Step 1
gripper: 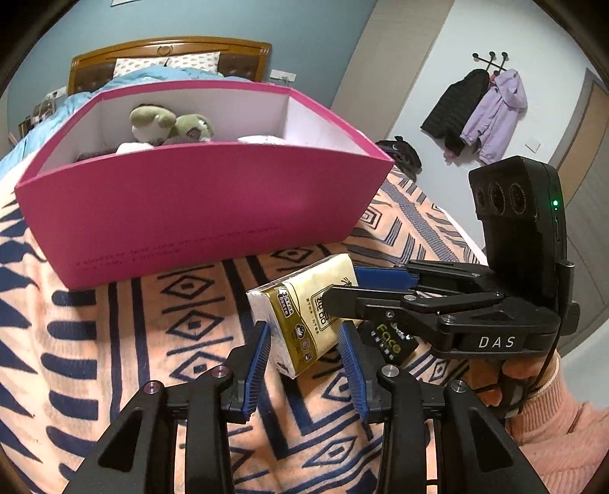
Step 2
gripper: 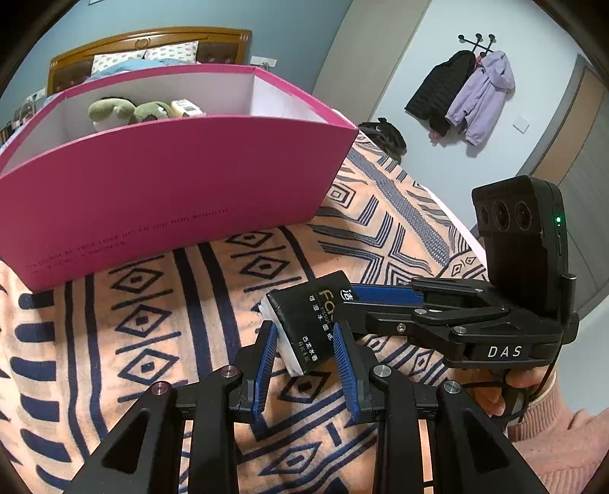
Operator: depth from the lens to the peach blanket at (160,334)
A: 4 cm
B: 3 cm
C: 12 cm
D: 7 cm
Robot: C
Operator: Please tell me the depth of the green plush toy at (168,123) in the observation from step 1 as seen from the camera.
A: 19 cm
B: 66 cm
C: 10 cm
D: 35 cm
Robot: A
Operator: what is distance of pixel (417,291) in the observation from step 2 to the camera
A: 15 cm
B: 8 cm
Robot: A
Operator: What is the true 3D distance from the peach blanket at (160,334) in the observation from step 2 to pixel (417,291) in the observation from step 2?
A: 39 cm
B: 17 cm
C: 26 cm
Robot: B
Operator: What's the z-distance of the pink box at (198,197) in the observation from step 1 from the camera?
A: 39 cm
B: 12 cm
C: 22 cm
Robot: B
